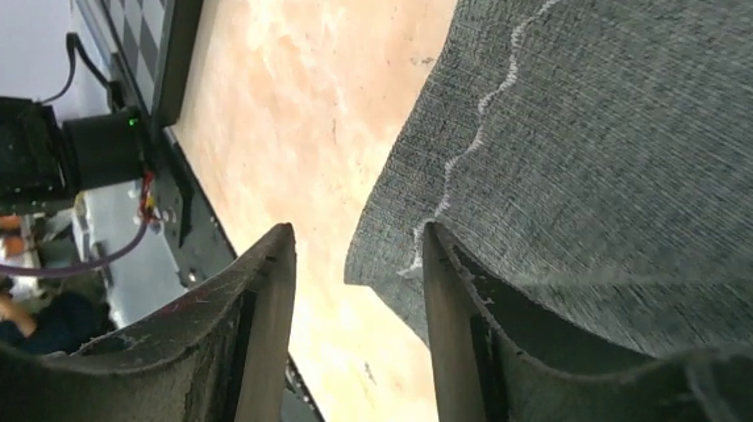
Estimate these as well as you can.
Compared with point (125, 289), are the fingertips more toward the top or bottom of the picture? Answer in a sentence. The fingertips are nearer the top of the picture than point (125, 289).
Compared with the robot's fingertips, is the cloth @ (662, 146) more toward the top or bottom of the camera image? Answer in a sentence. The cloth @ (662, 146) is nearer the top of the camera image than the robot's fingertips.
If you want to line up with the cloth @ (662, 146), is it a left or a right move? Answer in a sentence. The answer is right.
